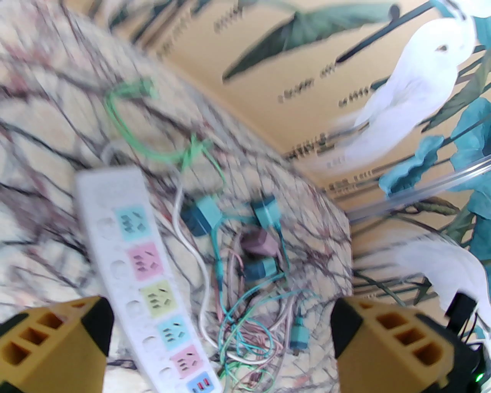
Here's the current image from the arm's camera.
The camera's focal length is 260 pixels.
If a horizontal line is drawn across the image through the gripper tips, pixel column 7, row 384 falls below it.
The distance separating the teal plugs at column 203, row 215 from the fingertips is 23.2cm.
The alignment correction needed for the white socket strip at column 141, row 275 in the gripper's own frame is 7.2cm left and 10.2cm down.
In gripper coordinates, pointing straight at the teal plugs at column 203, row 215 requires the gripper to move down.
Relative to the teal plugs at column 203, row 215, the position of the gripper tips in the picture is lower.
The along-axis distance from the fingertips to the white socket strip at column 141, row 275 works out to 11.3cm.
